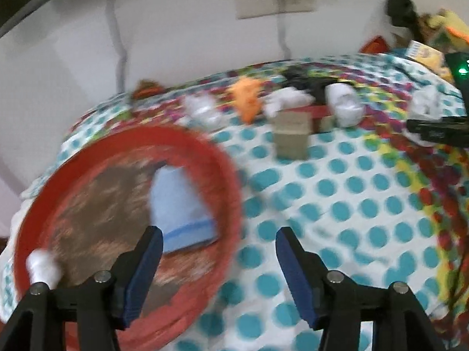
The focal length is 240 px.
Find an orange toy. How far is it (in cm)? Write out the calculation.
Location: (244, 91)
Edge pixels: (233, 100), (260, 99)
Apparent size = √((260 − 233)² + (100 − 99)²) = 27 px
Actual size ≈ 3.9 cm
Depth = focal length × actual size ÷ apparent size = 240 × 3.9 ÷ 27 = 34.7 cm
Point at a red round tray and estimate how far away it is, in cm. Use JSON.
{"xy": [172, 145], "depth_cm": 35.0}
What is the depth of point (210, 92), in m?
0.447
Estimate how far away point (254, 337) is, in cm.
15.9
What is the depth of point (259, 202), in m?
0.256
